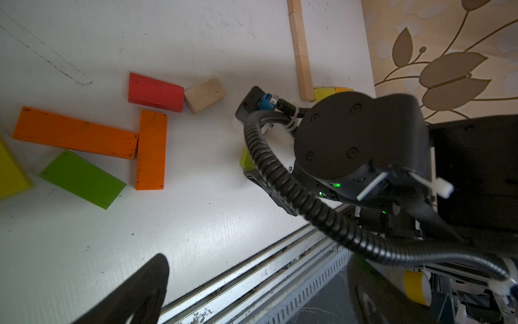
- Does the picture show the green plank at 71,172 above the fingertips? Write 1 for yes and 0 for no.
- 1.
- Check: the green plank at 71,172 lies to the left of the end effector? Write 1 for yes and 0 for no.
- 1
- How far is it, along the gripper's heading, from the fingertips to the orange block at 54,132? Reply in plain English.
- In the pointing direction, the distance still to close between the jaws and the orange block at 54,132 is 0.101m.
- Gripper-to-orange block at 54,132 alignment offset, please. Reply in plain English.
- Relative to where the gripper currently aims, the orange block at 54,132 lies 0.192m left and 0.035m up.
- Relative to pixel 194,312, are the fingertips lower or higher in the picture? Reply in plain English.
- The fingertips are higher in the picture.
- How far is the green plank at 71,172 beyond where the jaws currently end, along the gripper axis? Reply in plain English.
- Along the gripper's pointing direction, the green plank at 71,172 lies ahead of the fingertips by 0.088m.
